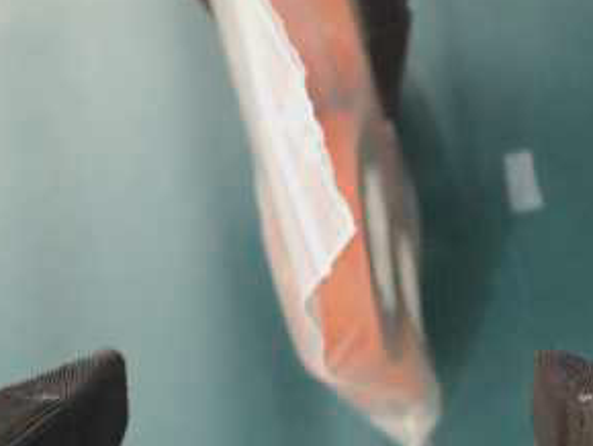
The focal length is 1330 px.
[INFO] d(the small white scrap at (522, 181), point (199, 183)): 0.100 m
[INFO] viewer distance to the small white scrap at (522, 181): 0.400 m
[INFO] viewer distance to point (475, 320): 0.389 m
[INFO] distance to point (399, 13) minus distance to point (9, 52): -0.111 m
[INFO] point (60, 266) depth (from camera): 0.418 m
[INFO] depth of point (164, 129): 0.426 m
